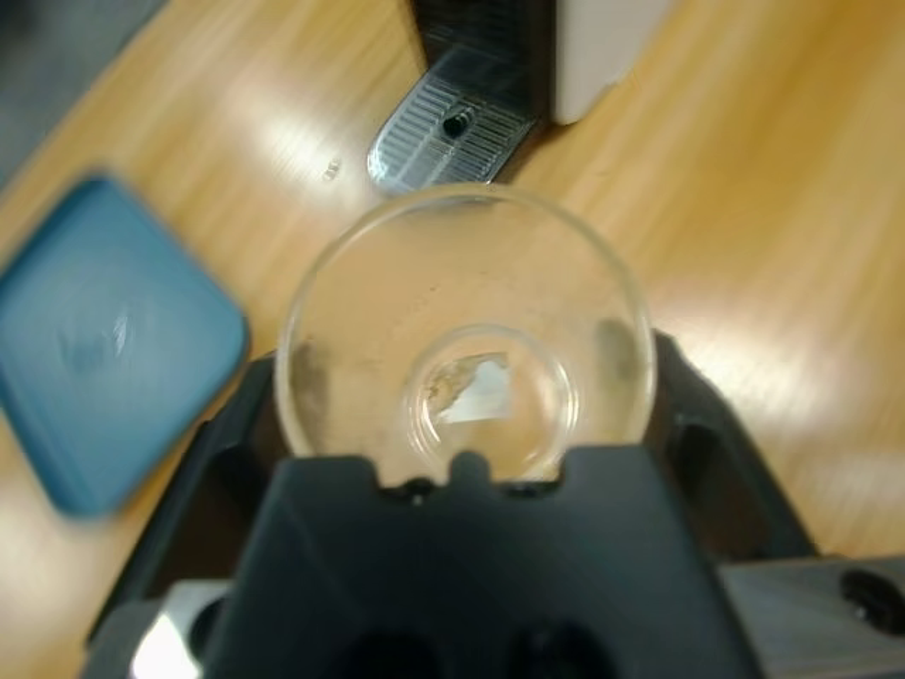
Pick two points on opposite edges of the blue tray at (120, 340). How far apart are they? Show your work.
Actual size ≈ 17.4 cm
Opposite edges: (18, 436), (180, 249)
Size in the image = √((180 − 18)² + (436 − 249)²) = 247 px
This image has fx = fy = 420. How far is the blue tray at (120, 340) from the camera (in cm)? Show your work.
Depth = focal length × actual size / size in the image = 420 × 17.4 / 247 = 29.6 cm
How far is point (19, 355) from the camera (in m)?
0.311
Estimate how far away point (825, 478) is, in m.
0.190
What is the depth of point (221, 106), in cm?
33.1
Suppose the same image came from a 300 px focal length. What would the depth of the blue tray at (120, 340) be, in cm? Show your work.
Depth = focal length × actual size / size in the image = 300 × 17.4 / 247 = 21.1 cm
